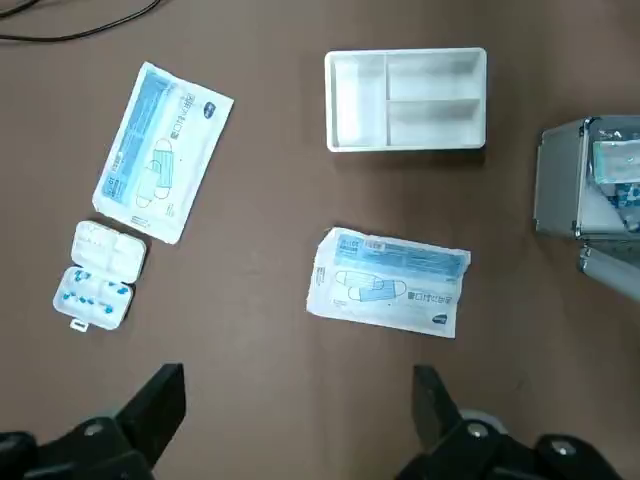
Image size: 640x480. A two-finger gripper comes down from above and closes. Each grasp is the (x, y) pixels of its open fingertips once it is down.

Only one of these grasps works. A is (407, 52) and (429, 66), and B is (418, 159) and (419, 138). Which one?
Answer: B

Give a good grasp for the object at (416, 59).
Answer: [[402, 47], [402, 71]]

